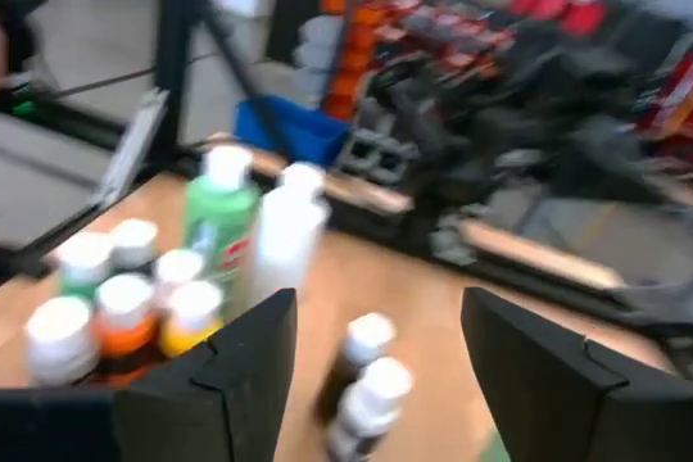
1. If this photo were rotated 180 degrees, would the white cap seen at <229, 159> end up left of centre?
no
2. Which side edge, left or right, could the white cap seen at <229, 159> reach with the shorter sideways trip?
left
